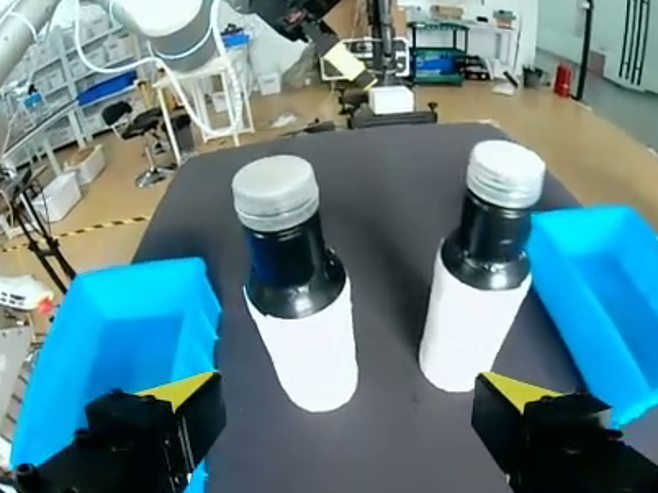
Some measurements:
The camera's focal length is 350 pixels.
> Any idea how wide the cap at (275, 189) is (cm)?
3.7 cm.
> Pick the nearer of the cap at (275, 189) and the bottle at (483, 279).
The cap.
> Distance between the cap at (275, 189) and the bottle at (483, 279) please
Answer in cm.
12.1 cm.
